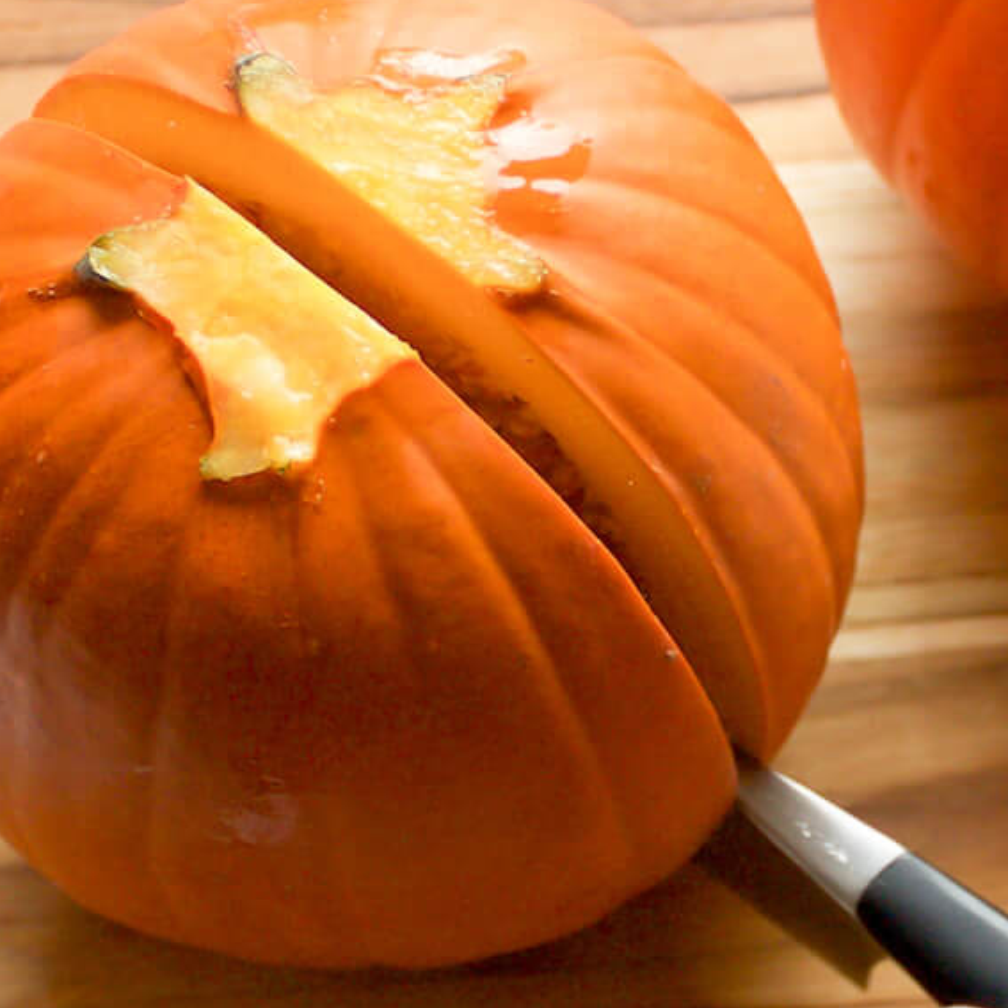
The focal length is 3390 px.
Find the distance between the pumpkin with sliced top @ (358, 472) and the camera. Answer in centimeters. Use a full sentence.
From the lens, the pumpkin with sliced top @ (358, 472) is about 49.2 centimetres away.
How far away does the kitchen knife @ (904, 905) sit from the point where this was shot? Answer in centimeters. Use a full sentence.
From the look of it, the kitchen knife @ (904, 905) is 55.5 centimetres from the camera.
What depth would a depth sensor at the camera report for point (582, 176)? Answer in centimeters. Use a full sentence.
Point (582, 176) appears at a camera distance of 52.2 centimetres.
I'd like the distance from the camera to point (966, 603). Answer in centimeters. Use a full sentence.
From the lens, point (966, 603) is about 62.5 centimetres away.
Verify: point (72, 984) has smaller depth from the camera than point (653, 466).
No.
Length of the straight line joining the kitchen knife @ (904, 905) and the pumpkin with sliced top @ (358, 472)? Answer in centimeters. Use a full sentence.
The distance of the kitchen knife @ (904, 905) from the pumpkin with sliced top @ (358, 472) is about 12.3 centimetres.
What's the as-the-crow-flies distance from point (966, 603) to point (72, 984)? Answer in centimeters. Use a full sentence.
Taking depth into account, point (966, 603) and point (72, 984) are 17.4 centimetres apart.
